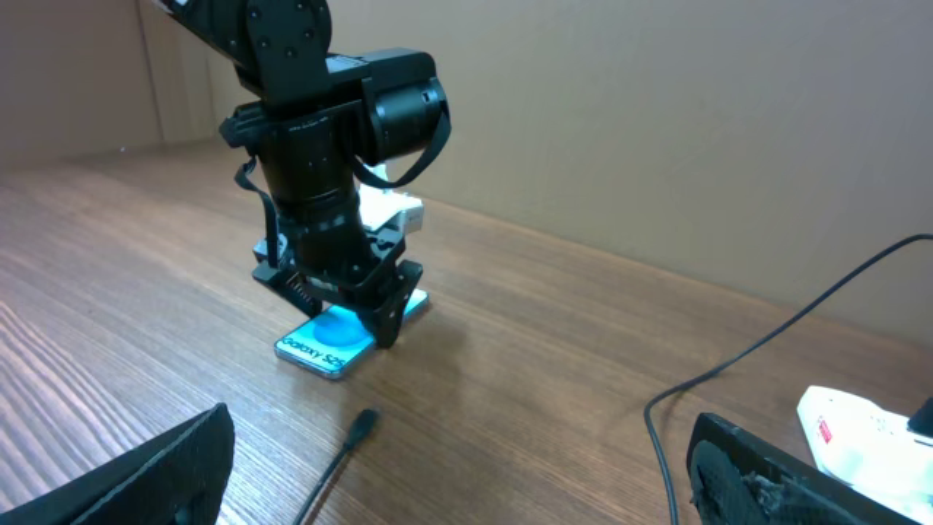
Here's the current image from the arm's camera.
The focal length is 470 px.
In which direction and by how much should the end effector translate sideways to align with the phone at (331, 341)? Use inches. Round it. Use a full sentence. The TCP must translate sideways to align with the phone at (331, 341), by 4 in to the left.
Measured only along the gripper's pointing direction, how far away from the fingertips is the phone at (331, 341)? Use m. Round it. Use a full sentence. The forward distance from the fingertips along the tool axis to the phone at (331, 341) is 0.25 m.
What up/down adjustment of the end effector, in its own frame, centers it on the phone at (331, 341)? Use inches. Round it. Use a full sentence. The TCP, moving up or down in the tool frame to center on the phone at (331, 341), needs to go 6 in down.
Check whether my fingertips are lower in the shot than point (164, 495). No.
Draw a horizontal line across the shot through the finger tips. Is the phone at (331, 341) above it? Yes.
